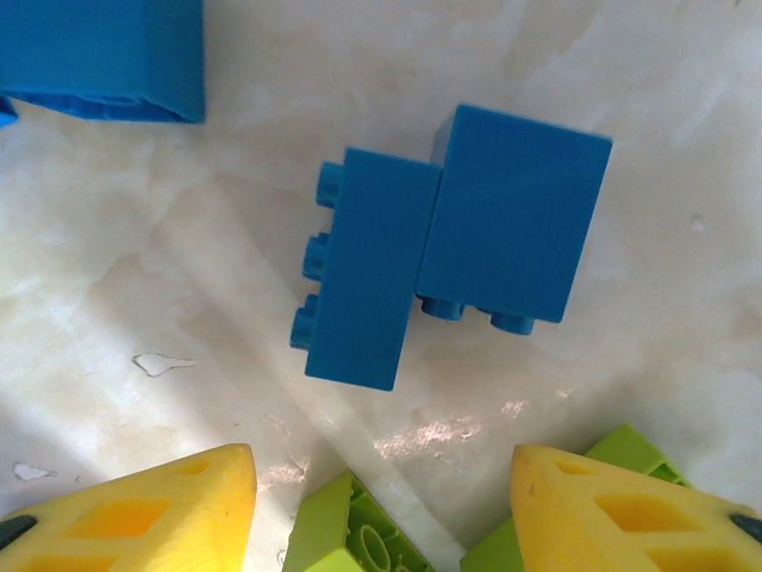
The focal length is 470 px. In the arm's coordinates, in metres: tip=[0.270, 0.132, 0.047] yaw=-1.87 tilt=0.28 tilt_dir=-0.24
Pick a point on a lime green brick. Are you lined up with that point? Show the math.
Lime green brick: at (347, 538)
Spot straight below the gripper: (385, 392)
Error right in the image ≈ -0.009 m
Error up in the image ≈ -0.031 m
Image right, in the arm's axes = (cos(yaw), sin(yaw)) = (cos(-1.87), sin(-1.87)) = (-0.295, -0.956)
Image up, in the arm's axes = (-sin(yaw), cos(yaw)) = (0.956, -0.295)
Move = error right * image right + error up * image up = -0.009 * (-0.295, -0.956) + (-0.031) * (0.956, -0.295) = (-0.027, 0.018) m
Target = tip + move = (0.270, 0.132) + (-0.027, 0.018) = (0.243, 0.150) m
Distance to move = sqrt((-0.027)^2 + 0.018^2) = 0.032 m
Lined up (within 0.02 m)? 0.032 >= 0.02, so no
